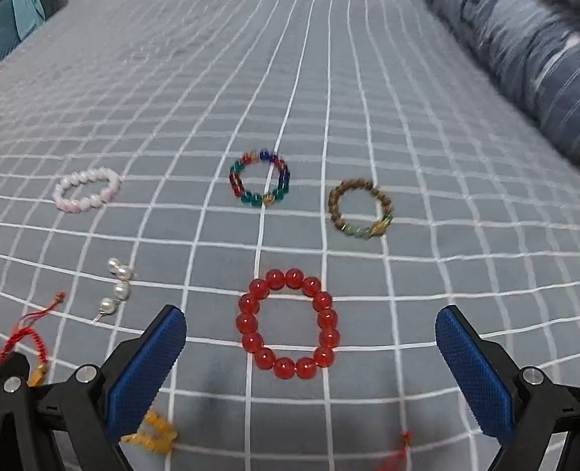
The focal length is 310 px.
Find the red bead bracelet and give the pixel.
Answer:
[287, 322]

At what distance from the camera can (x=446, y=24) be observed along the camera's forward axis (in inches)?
26.28

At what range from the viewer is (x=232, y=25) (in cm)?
58.6

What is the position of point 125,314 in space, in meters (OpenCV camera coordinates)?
(-0.120, 0.057, 0.196)

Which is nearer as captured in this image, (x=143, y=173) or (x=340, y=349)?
(x=340, y=349)

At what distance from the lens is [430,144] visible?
33.4 cm

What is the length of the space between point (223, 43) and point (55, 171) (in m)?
0.408

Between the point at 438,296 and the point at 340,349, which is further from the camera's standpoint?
the point at 438,296

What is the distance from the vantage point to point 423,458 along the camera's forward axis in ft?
0.478

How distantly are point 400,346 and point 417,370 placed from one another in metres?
0.022

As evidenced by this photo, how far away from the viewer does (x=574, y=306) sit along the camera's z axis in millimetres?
195

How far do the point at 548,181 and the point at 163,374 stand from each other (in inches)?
17.61

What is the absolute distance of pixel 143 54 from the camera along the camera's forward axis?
1.617ft

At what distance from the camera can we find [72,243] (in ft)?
0.734

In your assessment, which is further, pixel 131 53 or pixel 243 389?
pixel 131 53

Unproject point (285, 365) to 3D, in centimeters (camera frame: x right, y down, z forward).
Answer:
(-0.4, 8.1, 18.3)

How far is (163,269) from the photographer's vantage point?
21.8cm

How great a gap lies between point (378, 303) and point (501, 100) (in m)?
0.542
